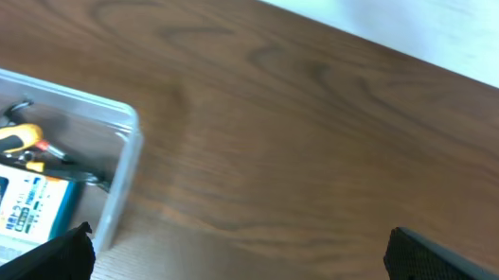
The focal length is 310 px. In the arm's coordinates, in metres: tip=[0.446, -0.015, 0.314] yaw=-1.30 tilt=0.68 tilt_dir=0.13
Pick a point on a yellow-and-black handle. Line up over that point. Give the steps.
Yellow-and-black handle: pixel (8, 140)
Spot straight below the gripper: (210, 225)
Offset right in the image ≈ -0.238 m
Offset up in the image ≈ 0.094 m
Image right, in the arm's axes = (cos(yaw), sin(yaw)) = (cos(-1.30), sin(-1.30)) = (0.267, -0.964)
Image up, in the arm's axes = (-sin(yaw), cos(yaw)) = (0.964, 0.267)
Move = offset right × image right + offset up × image up = -0.238 × (0.267, -0.964) + 0.094 × (0.964, 0.267) = (0.027, 0.255) m
Target = tip + move = (0.446, -0.015) + (0.027, 0.255) = (0.473, 0.240) m
Length of the move = √(0.027² + 0.255²) = 0.256 m
Already lined up (within 0.02 m)? 0.256 ≥ 0.02, so no
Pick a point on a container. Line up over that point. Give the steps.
Container: pixel (89, 123)
Spot straight below the gripper: (210, 225)
Offset right in the image ≈ -0.166 m
Offset up in the image ≈ 0.131 m
Image right, in the arm's axes = (cos(yaw), sin(yaw)) = (cos(-1.30), sin(-1.30)) = (0.267, -0.964)
Image up, in the arm's axes = (-sin(yaw), cos(yaw)) = (0.964, 0.267)
Move = offset right × image right + offset up × image up = -0.166 × (0.267, -0.964) + 0.131 × (0.964, 0.267) = (0.082, 0.195) m
Target = tip + move = (0.446, -0.015) + (0.082, 0.195) = (0.528, 0.180) m
Length of the move = √(0.082² + 0.195²) = 0.212 m
Already lined up (within 0.02 m)? 0.212 ≥ 0.02, so no
